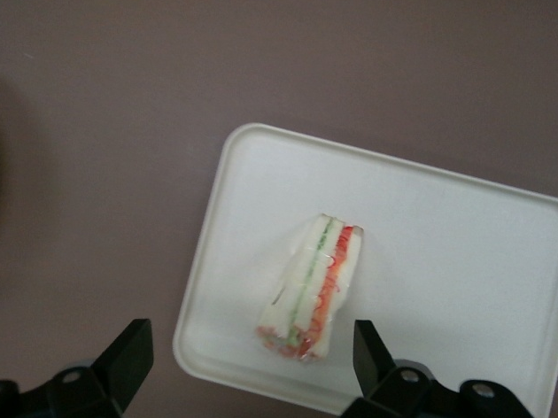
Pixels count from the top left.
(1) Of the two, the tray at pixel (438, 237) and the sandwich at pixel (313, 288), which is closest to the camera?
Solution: The nearer one is the sandwich.
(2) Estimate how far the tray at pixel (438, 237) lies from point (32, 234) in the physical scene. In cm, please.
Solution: My estimate is 42.8 cm.
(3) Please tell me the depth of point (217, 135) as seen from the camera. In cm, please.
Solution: Roughly 36.6 cm.
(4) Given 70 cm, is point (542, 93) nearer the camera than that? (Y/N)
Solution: Y.
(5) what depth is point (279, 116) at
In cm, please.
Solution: Roughly 36.5 cm from the viewpoint.
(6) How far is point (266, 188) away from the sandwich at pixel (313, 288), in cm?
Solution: roughly 11.9 cm
